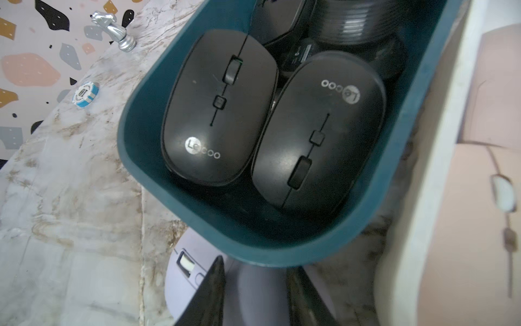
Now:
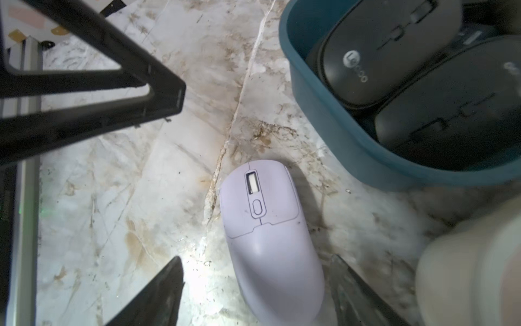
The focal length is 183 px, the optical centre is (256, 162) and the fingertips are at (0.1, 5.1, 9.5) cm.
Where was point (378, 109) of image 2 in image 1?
[250, 171]
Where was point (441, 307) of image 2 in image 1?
out of view
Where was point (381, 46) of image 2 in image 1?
[212, 120]
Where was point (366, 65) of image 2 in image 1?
[210, 143]
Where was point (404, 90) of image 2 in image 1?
[261, 143]
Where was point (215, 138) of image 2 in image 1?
[129, 270]
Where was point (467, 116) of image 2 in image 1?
[320, 144]
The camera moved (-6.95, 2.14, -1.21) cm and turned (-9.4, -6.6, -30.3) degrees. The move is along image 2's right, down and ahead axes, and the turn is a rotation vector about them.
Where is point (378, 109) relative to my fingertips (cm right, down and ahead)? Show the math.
In image 1: (250, 171)
Lens distortion: small
Without the rotation = (250, 171) rotated by (9.4, 6.6, 30.3) degrees = (274, 143)
Parallax in x = 274 - 378 = -104 px
Pixels from centre = 274 - 256 = 18 px
Depth = (focal length × move right - pixels from centre × move ahead) / parallax = (183 × (-6.95) - 18 × (-1.21)) / (-104) = (-1271.85 - (-21.78)) / (-104) = -1250.07 / (-104) = 12.0 cm
Right of the camera ≈ 8.1 cm
Down from the camera ≈ -3.2 cm
From the fingertips = (right, down, depth) - fingertips = (8.1, -3.2, 12.0) - (0.1, 5.1, 9.5) = (8.0, -8.3, 2.5) cm
Would closing now pinch that exact spot? no
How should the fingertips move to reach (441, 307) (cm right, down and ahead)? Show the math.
In image 1: out of view, so can't triangulate
Estimated depth ≈ 8.9 cm
Right of the camera ≈ 9.0 cm
Down from the camera ≈ 6.6 cm
From the fingertips = (right, down, depth) - fingertips = (9.0, 6.6, 8.9) - (0.1, 5.1, 9.5) = (8.9, 1.5, -0.6) cm
Would closing now pinch that exact spot? no
